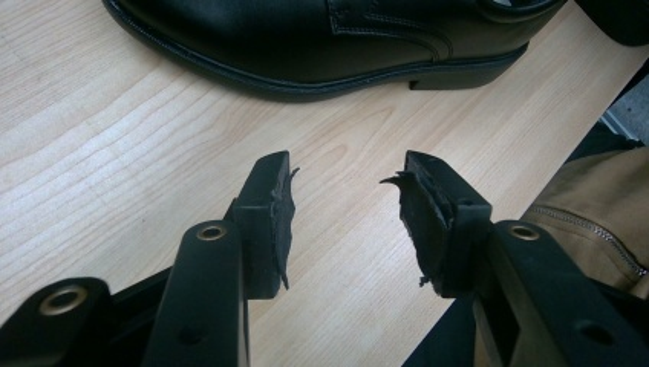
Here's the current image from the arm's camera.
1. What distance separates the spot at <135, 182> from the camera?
19.7 cm
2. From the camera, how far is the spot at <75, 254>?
18.2 cm
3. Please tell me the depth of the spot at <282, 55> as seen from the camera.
19.7 cm
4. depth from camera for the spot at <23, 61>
19.8 cm
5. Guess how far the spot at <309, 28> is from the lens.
18.7 cm
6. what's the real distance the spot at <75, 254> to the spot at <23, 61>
12.1 cm
